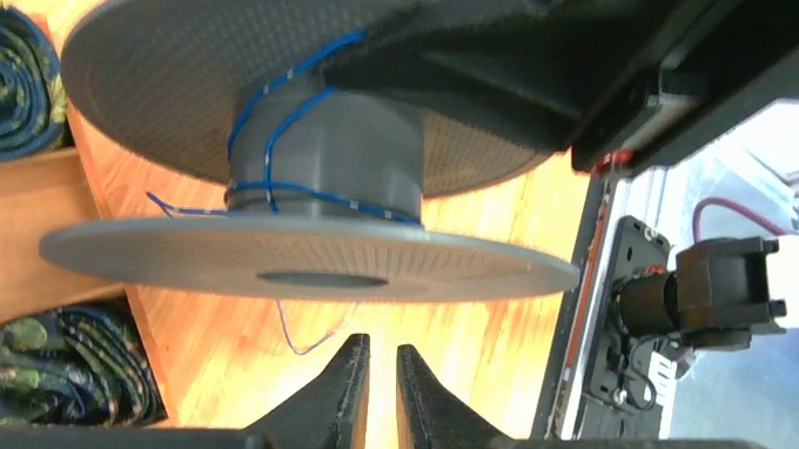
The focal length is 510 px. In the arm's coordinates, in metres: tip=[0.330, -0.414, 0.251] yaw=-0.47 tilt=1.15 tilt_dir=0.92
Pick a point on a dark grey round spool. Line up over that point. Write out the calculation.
Dark grey round spool: at (348, 148)
Spot straight below the gripper: (261, 384)
Gap right in the picture ≈ -0.008 m (measured parallel to the ground, though from here the point appears right of the landing spot)
Gap up in the picture ≈ 0.070 m
Picture right, in the arm's axes = (cos(yaw), sin(yaw)) = (cos(-0.47), sin(-0.47)) = (0.892, -0.453)
Picture up, in the arm's axes = (-sin(yaw), cos(yaw)) = (0.453, 0.892)
Move = gap right * picture right + gap up * picture up = -0.008 * (0.892, -0.453) + 0.070 * (0.453, 0.892) = (0.025, 0.066) m
Goal = tip + move = (0.330, -0.414) + (0.025, 0.066) = (0.355, -0.348) m
Distance to move = sqrt(0.025^2 + 0.066^2) = 0.071 m
Lined up to begin with (within 0.02 m)? 0.071 >= 0.02, so no
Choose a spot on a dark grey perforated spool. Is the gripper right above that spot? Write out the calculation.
Dark grey perforated spool: at (168, 62)
Spot straight below the gripper: (261, 384)
Gap right in the picture ≈ -0.069 m
Gap up in the picture ≈ 0.087 m
Picture right, in the arm's axes = (cos(yaw), sin(yaw)) = (cos(-0.47), sin(-0.47)) = (0.892, -0.453)
Picture up, in the arm's axes = (-sin(yaw), cos(yaw)) = (0.453, 0.892)
Move = gap right * picture right + gap up * picture up = -0.069 * (0.892, -0.453) + 0.087 * (0.453, 0.892) = (-0.022, 0.109) m
Goal = tip + move = (0.330, -0.414) + (-0.022, 0.109) = (0.308, -0.305) m
Distance to move = sqrt((-0.022)^2 + 0.109^2) = 0.111 m
Lined up (within 0.02 m)? 0.111 >= 0.02, so no
